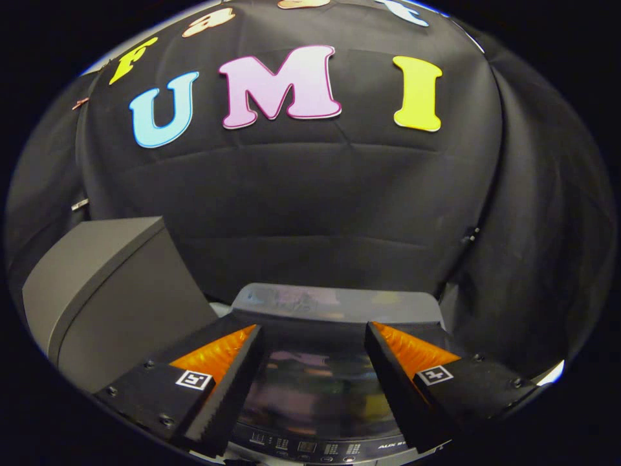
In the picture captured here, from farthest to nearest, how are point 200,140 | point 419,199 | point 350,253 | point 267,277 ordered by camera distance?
point 267,277 > point 350,253 > point 419,199 > point 200,140

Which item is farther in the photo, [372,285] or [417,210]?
[372,285]

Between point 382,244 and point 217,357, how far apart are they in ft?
2.40

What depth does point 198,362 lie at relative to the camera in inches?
3.10

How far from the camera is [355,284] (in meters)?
0.87

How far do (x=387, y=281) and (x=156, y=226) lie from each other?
869 millimetres

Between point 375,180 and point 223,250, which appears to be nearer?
point 375,180

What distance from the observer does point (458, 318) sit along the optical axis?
774 millimetres

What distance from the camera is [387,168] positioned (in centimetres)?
59.6

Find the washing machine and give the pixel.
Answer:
(335, 304)

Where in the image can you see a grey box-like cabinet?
(108, 291)

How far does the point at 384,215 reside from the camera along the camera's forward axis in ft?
2.24

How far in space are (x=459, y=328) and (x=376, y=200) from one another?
846 mm

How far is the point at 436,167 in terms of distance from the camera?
58.2 centimetres

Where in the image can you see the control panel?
(309, 446)

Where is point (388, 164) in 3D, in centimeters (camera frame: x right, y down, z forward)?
(23.6, -24.2, 58.8)

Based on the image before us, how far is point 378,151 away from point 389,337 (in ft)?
1.95

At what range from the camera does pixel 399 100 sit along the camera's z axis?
0.47 metres

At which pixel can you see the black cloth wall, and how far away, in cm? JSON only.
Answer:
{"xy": [309, 213], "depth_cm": 69.8}

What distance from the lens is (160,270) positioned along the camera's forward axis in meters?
0.22

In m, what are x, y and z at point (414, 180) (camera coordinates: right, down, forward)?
(0.335, -0.198, 0.612)
